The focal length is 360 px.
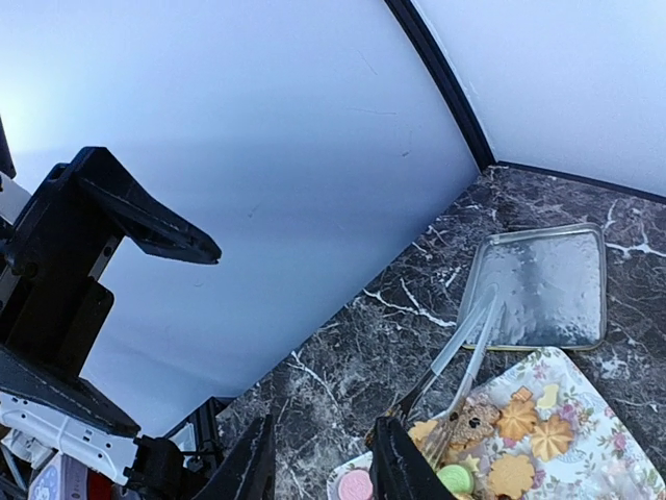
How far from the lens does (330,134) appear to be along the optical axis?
1.829ft

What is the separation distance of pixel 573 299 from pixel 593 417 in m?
0.14

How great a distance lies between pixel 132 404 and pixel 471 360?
1.962 feet

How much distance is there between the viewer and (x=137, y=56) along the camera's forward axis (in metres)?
0.41

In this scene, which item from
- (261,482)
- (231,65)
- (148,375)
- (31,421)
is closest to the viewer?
(261,482)

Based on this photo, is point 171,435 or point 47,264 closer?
point 47,264

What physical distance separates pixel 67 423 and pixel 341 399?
36.5cm

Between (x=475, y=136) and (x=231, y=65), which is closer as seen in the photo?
(x=231, y=65)

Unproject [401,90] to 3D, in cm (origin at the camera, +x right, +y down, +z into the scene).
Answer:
(13.7, -28.3, 57.6)

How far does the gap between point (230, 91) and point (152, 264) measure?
0.954 feet

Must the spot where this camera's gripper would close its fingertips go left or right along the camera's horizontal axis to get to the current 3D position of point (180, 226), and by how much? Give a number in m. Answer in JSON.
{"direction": "left", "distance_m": 0.056}

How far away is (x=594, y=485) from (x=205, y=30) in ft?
2.31

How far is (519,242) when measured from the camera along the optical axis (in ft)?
1.48

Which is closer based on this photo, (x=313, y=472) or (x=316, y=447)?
(x=313, y=472)

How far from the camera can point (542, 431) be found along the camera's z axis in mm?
253

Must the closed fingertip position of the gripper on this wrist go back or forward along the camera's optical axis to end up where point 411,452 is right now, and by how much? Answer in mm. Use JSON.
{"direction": "back", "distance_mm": 22}

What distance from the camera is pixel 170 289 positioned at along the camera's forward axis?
540mm

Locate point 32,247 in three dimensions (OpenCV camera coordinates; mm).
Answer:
(-128, -2, 121)

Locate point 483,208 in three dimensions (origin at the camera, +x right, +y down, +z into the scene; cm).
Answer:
(26.8, -7.0, 55.5)

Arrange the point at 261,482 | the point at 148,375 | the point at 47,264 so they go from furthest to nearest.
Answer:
the point at 148,375, the point at 47,264, the point at 261,482

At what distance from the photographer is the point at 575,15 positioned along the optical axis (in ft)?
0.95

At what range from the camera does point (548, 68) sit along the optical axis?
1.276 feet

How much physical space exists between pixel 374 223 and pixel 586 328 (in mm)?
403

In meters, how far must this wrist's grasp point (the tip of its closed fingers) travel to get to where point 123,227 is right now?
0.14

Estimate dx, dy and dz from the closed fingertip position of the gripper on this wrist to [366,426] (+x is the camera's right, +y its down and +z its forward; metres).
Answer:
(0.053, 0.162, 0.305)

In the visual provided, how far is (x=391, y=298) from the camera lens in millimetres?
545

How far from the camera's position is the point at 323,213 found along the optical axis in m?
0.59
